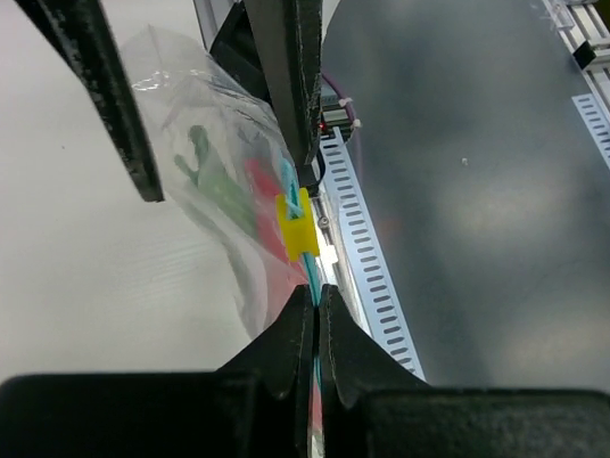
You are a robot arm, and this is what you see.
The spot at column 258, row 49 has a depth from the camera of 11.5 centimetres.
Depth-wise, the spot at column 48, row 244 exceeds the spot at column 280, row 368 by 34.8 centimetres.
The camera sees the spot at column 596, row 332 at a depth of 48.0 centimetres.
